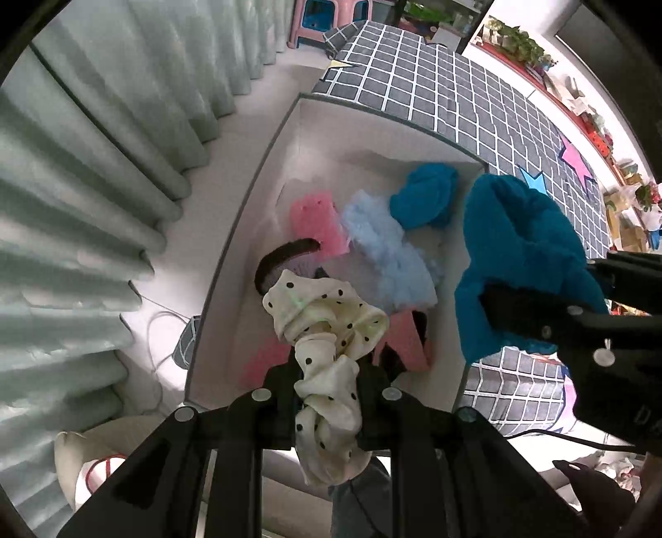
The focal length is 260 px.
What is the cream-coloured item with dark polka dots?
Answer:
A fabric scrunchie
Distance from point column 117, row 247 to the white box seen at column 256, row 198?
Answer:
689 millimetres
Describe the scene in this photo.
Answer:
Black gripper arms reach over a pale open box holding soft fabric items in pink, blue and teal, with a polka-dot piece held in the jaws at the front. A second gripper on the right holds a teal piece of fabric. The box sits near a dark grid-patterned cloth with colourful stars, with curtains to the left and cluttered shelving with plants in the background.
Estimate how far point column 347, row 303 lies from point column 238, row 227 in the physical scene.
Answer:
110 millimetres
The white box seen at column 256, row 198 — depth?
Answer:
190 millimetres
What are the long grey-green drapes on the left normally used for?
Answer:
Covering a window
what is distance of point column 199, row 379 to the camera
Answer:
157 millimetres
